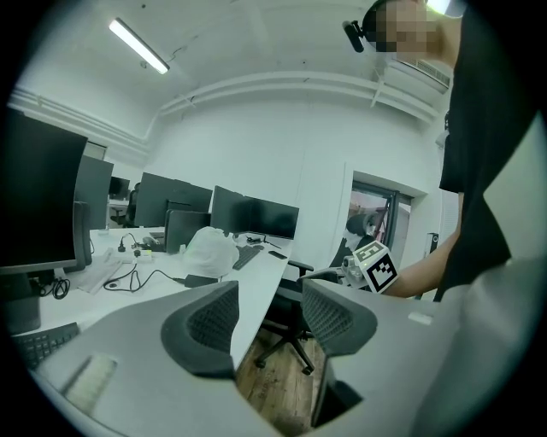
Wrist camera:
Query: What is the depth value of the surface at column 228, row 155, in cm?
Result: 173.0 cm
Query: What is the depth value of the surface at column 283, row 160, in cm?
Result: 152.8 cm
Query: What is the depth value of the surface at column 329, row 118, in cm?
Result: 142.4 cm
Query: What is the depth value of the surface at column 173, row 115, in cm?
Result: 214.7 cm
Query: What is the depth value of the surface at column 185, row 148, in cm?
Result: 198.6 cm
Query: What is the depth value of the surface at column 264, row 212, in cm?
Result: 130.9 cm
